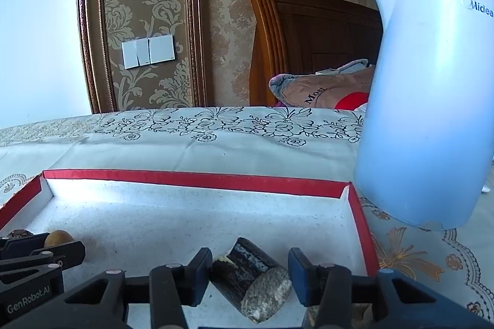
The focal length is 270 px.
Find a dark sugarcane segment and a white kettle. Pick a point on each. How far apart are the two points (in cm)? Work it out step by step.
Dark sugarcane segment: pixel (247, 276), depth ≈ 12.2 cm
White kettle: pixel (433, 134), depth ≈ 18.3 cm
Gap across the image ≈ 17.1 cm
Depth gap = 18.3 − 12.2 = 6.1 cm
Straight-line distance = √(gap across the image² + depth gap²) = √(17.1² + 6.1²) = 18.2 cm
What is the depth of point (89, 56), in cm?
64.2
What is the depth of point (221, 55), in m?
0.98
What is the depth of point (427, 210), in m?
0.21
